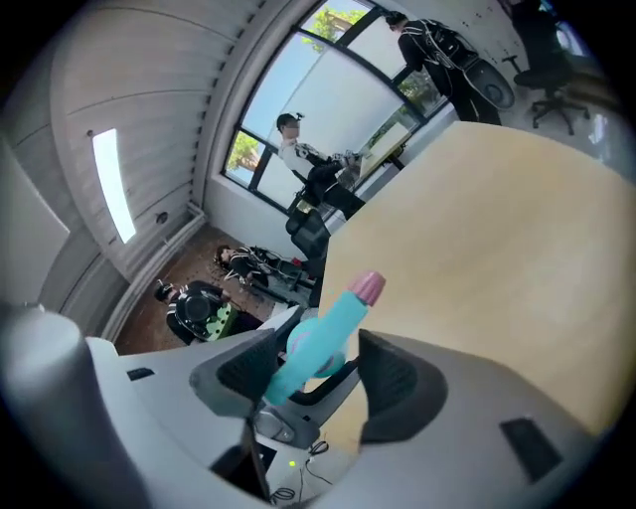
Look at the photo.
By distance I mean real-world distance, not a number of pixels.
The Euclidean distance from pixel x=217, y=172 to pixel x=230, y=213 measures 2.6 feet.
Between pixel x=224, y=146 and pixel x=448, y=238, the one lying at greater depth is pixel x=224, y=146.
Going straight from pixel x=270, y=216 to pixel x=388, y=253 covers 8.1 feet.
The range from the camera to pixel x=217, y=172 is 7.2 feet.
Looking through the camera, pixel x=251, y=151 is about 6.7 feet away.
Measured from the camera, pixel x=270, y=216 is 8.5 feet away.
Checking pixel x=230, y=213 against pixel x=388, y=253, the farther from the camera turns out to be pixel x=230, y=213.
